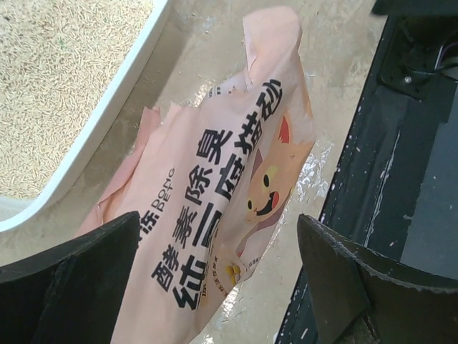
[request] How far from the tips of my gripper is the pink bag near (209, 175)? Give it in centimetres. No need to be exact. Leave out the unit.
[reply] 3
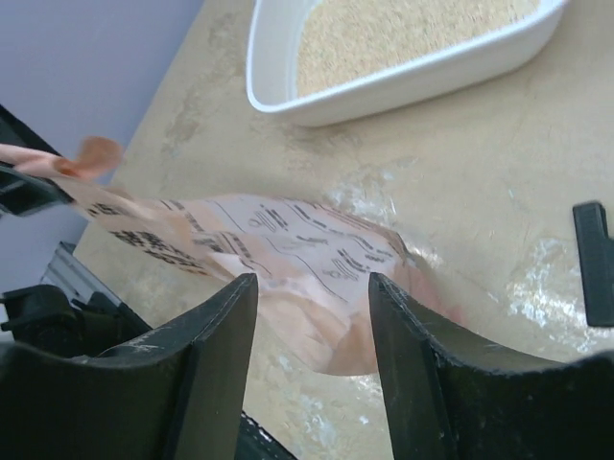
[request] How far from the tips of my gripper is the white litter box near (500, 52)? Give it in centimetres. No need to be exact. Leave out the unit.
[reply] 31
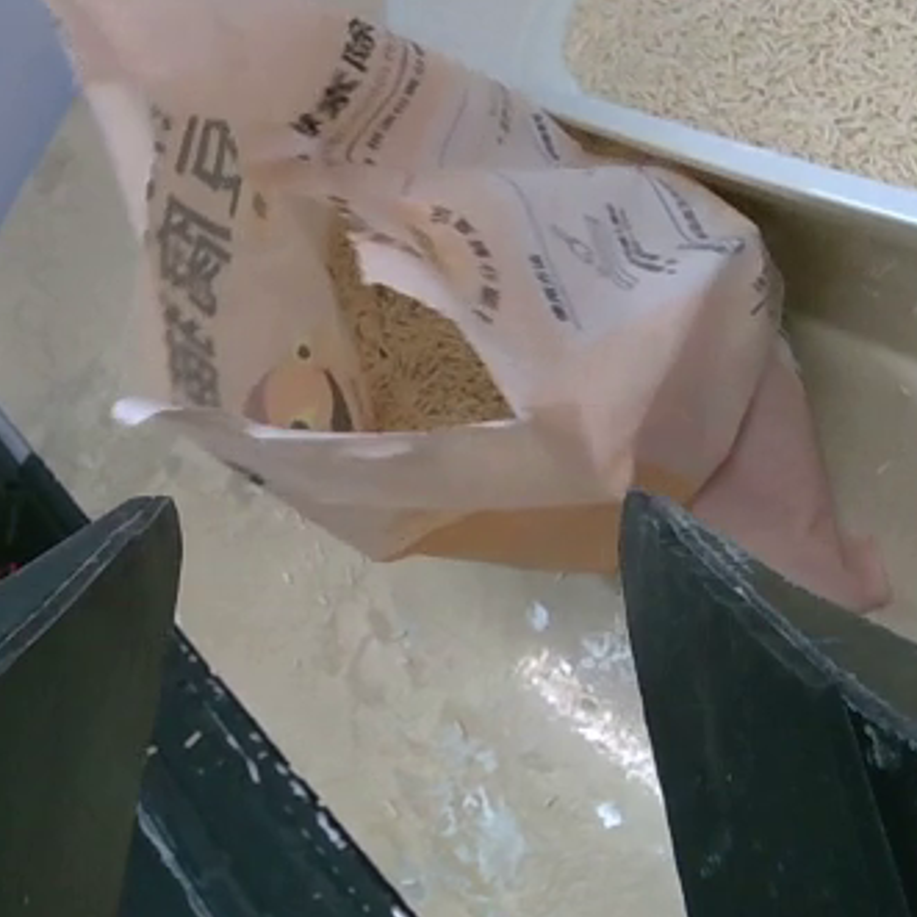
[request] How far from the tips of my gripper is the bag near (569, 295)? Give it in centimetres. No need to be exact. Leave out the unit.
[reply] 12
